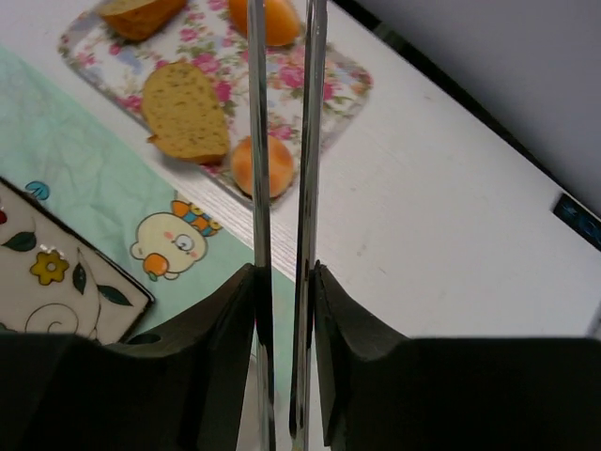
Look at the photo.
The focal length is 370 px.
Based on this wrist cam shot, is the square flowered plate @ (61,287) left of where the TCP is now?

Yes.

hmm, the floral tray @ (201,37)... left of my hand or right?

left

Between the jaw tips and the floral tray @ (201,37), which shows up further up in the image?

The floral tray @ (201,37).

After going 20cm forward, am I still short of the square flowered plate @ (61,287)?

No.

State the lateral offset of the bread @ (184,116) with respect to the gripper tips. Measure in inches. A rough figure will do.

4 left

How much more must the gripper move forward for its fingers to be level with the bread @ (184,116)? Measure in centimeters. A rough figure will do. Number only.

24

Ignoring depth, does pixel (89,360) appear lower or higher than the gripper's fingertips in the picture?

Lower.

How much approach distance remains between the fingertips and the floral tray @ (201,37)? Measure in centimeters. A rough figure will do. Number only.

36

